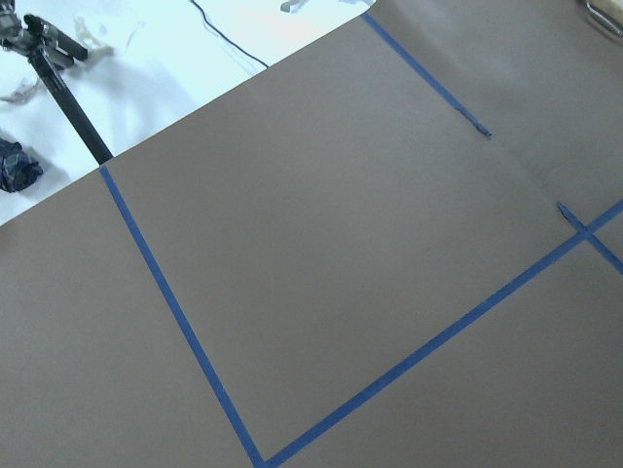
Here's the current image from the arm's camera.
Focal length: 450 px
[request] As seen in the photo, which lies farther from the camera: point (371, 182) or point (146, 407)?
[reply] point (371, 182)
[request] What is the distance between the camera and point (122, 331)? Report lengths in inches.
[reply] 18.8
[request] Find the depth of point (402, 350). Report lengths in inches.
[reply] 17.5
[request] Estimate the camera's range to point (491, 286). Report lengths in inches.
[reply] 18.2
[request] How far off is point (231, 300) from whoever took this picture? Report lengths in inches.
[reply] 18.9
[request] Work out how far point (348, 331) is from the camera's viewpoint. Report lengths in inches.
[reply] 18.0
